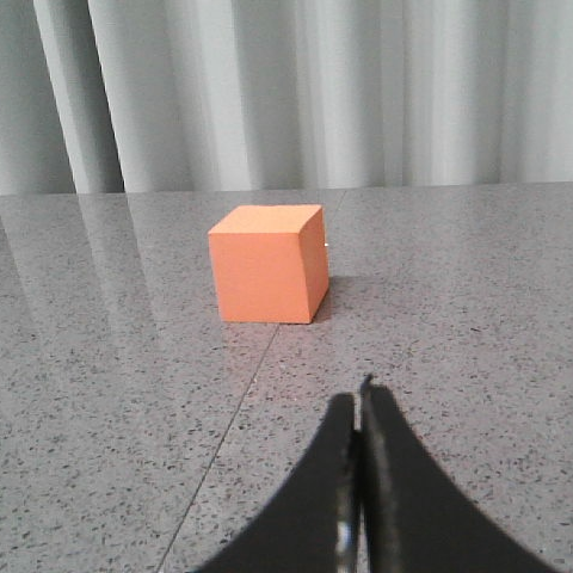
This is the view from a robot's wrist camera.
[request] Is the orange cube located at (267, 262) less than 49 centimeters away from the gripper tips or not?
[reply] yep
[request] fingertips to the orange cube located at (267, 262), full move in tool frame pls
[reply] left by 5.6 centimeters, down by 5.1 centimeters, forward by 24.6 centimeters
